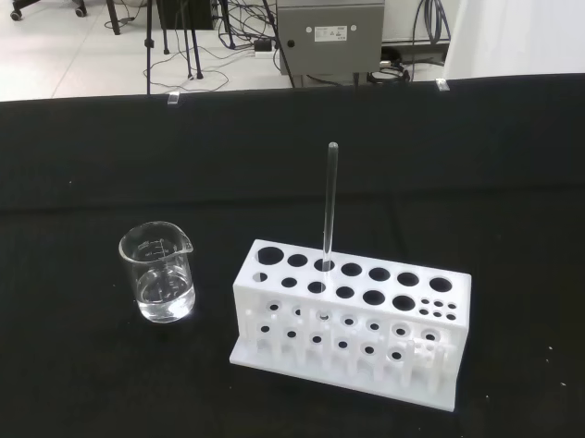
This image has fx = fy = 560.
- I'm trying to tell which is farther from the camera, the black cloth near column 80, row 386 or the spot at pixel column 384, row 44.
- The spot at pixel column 384, row 44.
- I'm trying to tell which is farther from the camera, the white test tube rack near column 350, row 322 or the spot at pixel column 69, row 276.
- The spot at pixel column 69, row 276.
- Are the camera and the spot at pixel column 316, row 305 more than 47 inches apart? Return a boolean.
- False
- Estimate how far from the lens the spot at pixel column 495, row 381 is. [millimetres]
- Approx. 572 millimetres.
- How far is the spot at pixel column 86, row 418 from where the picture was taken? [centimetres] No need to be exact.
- Approx. 55 centimetres.
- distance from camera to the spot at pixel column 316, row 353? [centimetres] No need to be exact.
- Approx. 59 centimetres.
